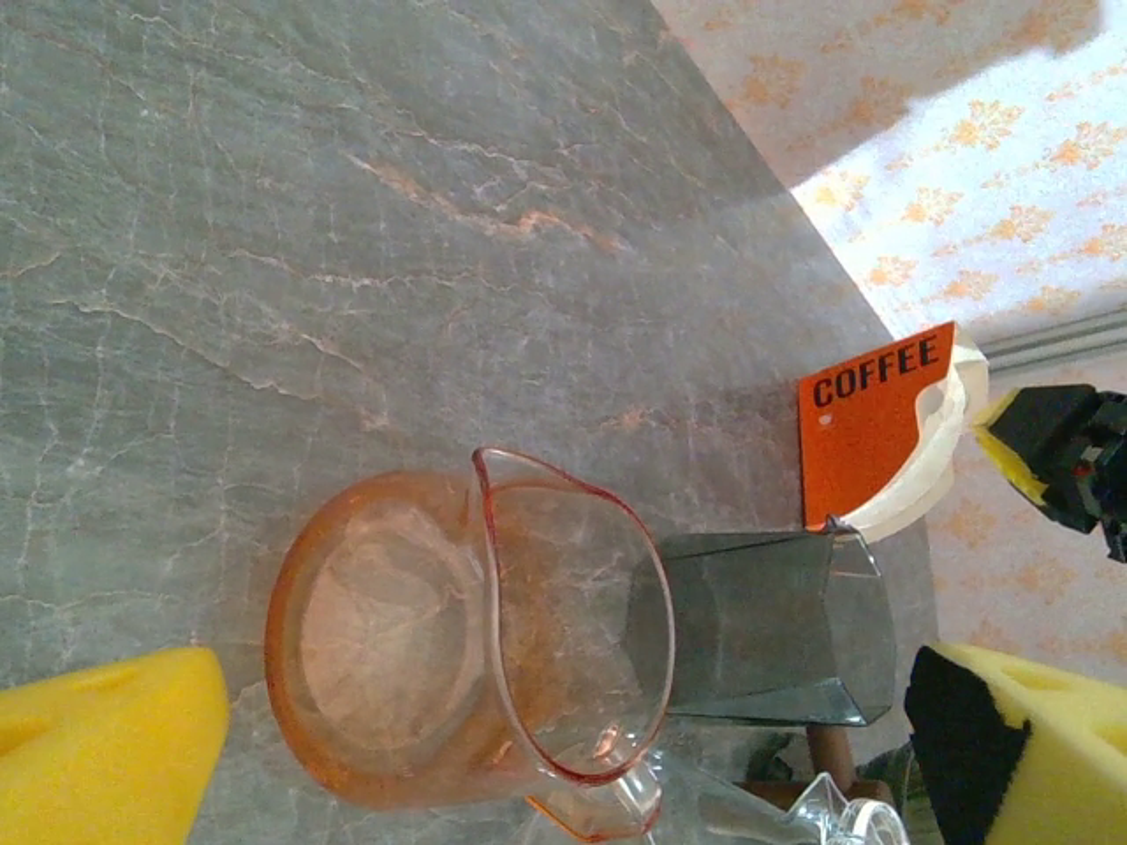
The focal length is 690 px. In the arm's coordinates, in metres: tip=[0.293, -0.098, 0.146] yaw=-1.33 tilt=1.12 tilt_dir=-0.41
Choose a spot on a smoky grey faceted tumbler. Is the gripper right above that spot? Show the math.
Smoky grey faceted tumbler: at (766, 625)
Spot straight below the gripper: (155, 680)
Offset right in the image: about 0.205 m
Offset up in the image: about 0.020 m
Image right, in the arm's axes = (cos(yaw), sin(yaw)) = (cos(-1.33), sin(-1.33)) = (0.238, -0.971)
Image up, in the arm's axes = (-sin(yaw), cos(yaw)) = (0.971, 0.238)
Move = offset right * image right + offset up * image up = 0.205 * (0.238, -0.971) + 0.020 * (0.971, 0.238) = (0.068, -0.194) m
Target = tip + move = (0.293, -0.098) + (0.068, -0.194) = (0.361, -0.292) m
Length of the move = sqrt(0.068^2 + (-0.194)^2) = 0.206 m
Lined up (within 0.02 m)? 0.206 >= 0.02, so no
